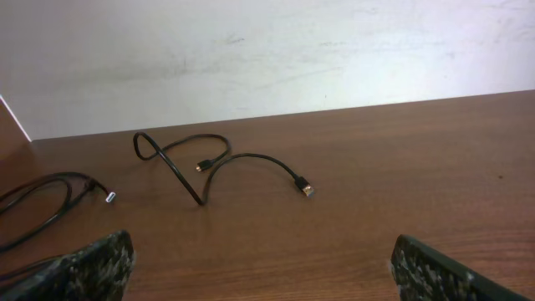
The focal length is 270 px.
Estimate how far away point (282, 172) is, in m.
0.429
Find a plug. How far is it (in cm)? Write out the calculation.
Location: (302, 183)
Edge pixels: (297, 179), (312, 194)
Apparent span = √((312 - 297)² + (194 - 179)²) = 21 px
Real span ≈ 3.2 cm
Depth = focal length · real span / apparent span = 270 · 3.2 / 21 = 41.1 cm
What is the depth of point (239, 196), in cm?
39.0
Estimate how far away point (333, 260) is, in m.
0.284
